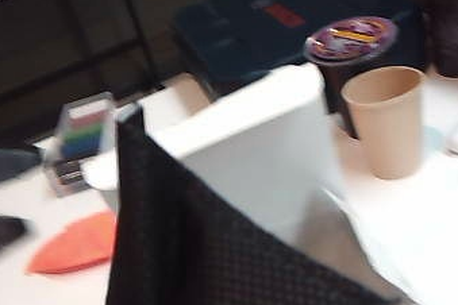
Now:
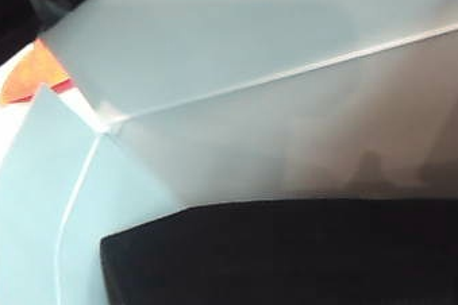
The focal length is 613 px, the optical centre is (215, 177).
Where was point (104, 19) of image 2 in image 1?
hidden
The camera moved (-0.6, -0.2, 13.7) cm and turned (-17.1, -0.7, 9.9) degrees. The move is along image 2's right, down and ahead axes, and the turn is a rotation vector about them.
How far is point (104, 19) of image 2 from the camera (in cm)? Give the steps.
In image 1: hidden, so can't triangulate
Depth by eye ≈ 14.2 cm
